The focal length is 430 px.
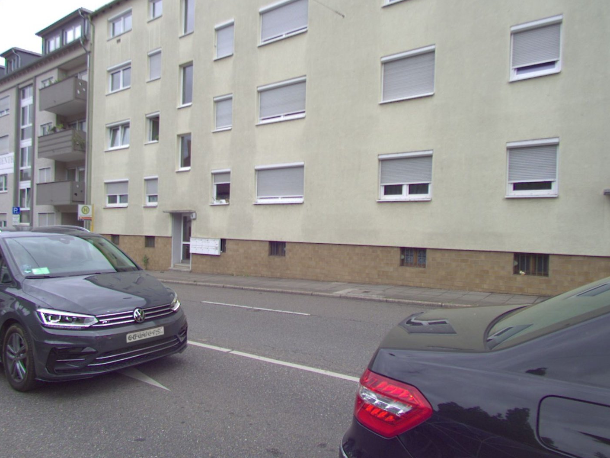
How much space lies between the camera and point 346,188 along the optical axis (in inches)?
552

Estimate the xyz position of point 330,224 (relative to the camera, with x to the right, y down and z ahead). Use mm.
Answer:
(803, -158, 14336)

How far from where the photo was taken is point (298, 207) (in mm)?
15010

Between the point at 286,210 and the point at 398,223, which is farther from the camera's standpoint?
the point at 286,210

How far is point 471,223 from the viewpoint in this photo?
12.0 metres

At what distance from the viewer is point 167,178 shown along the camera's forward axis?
18.9 metres

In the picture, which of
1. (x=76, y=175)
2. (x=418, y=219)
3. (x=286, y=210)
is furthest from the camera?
(x=76, y=175)

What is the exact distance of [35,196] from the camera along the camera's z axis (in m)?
24.0

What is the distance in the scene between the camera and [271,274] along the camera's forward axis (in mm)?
15622

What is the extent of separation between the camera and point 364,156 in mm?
13750

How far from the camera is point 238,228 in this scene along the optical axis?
16.5 metres

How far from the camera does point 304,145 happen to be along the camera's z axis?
14908 mm

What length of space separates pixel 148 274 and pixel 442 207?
9358 millimetres

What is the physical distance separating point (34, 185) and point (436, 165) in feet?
83.0

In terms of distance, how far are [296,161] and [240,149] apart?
270 cm

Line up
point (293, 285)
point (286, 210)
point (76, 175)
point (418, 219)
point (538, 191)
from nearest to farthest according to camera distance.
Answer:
point (538, 191) → point (418, 219) → point (293, 285) → point (286, 210) → point (76, 175)

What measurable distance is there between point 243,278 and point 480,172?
28.4ft

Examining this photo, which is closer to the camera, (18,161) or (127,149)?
(127,149)

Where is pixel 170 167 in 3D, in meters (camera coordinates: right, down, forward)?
(-6.07, -2.69, 18.85)

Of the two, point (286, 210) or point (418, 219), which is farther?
point (286, 210)

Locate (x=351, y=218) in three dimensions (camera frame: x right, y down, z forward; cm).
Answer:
(144, -33, 1394)

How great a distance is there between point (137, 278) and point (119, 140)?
1870 cm

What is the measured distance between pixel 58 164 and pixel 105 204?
6183 millimetres
